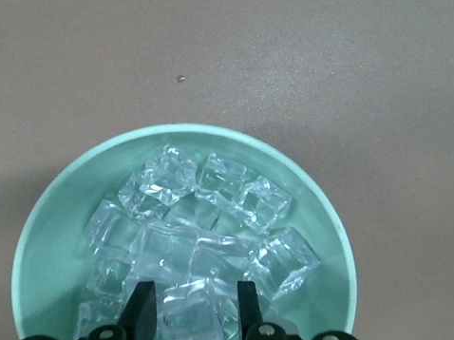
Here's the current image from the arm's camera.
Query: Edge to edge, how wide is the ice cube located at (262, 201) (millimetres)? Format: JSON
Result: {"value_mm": 22}
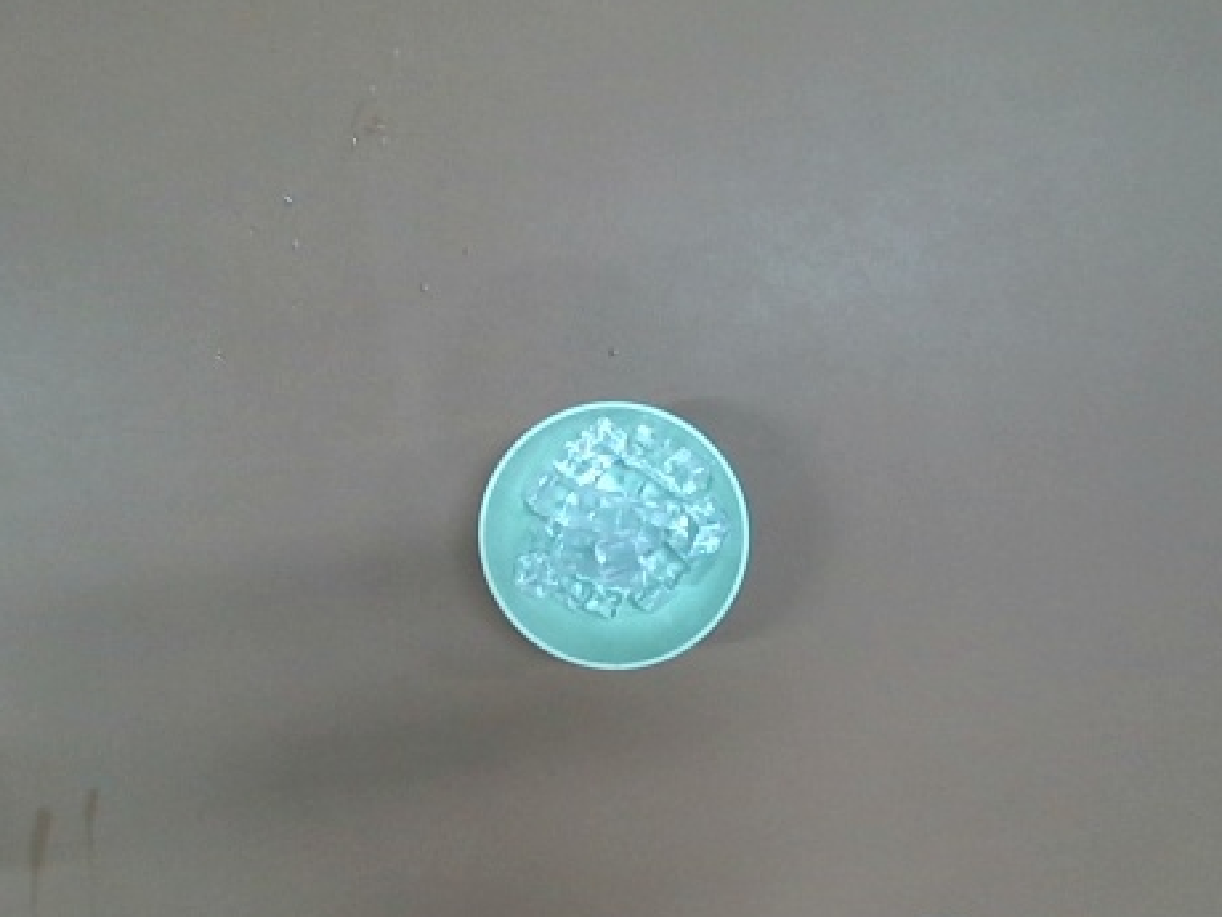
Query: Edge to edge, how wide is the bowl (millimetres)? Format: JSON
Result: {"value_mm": 135}
